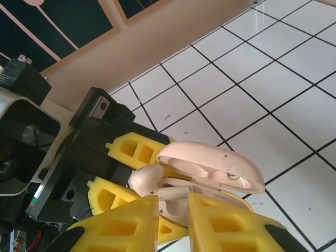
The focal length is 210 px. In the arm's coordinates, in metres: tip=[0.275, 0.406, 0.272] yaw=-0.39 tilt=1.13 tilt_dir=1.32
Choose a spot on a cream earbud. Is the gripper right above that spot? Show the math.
Cream earbud: at (149, 178)
Going straight down, the gripper lands at: (177, 209)
Gap right in the image ≈ -0.011 m
Gap up in the image ≈ 0.013 m
Image right, in the arm's axes = (cos(yaw), sin(yaw)) = (cos(-0.39), sin(-0.39)) = (0.925, -0.380)
Image up, in the arm's axes = (-sin(yaw), cos(yaw)) = (0.380, 0.925)
Move = gap right * image right + gap up * image up = -0.011 * (0.925, -0.380) + 0.013 * (0.380, 0.925) = (-0.005, 0.016) m
New position = tip + move = (0.275, 0.406) + (-0.005, 0.016) = (0.270, 0.422) m
Length of the move = sqrt((-0.005)^2 + 0.016^2) = 0.017 m
Lined up (within 0.02 m)? 0.017 < 0.02, so yes
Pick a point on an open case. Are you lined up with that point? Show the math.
Open case: at (210, 168)
Going straight down, the gripper lands at: (177, 209)
Gap right in the image ≈ 0.018 m
Gap up in the image ≈ 0.014 m
Image right, in the arm's axes = (cos(yaw), sin(yaw)) = (cos(-0.39), sin(-0.39)) = (0.925, -0.380)
Image up, in the arm's axes = (-sin(yaw), cos(yaw)) = (0.380, 0.925)
Move = gap right * image right + gap up * image up = 0.018 * (0.925, -0.380) + 0.014 * (0.380, 0.925) = (0.022, 0.006) m
New position = tip + move = (0.275, 0.406) + (0.022, 0.006) = (0.297, 0.412) m
Length of the move = sqrt(0.022^2 + 0.006^2) = 0.023 m
Lined up (within 0.02 m)? 0.023 >= 0.02, so no
